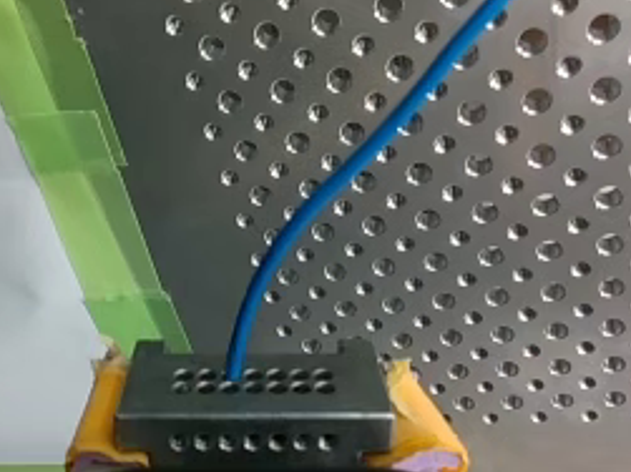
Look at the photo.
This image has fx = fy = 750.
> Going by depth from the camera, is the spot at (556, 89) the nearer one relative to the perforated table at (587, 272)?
yes
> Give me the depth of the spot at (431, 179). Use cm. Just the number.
28.0
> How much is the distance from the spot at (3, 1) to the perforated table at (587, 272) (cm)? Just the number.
23.4
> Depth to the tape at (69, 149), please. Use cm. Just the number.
29.6
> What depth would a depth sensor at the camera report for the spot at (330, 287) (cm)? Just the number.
31.7
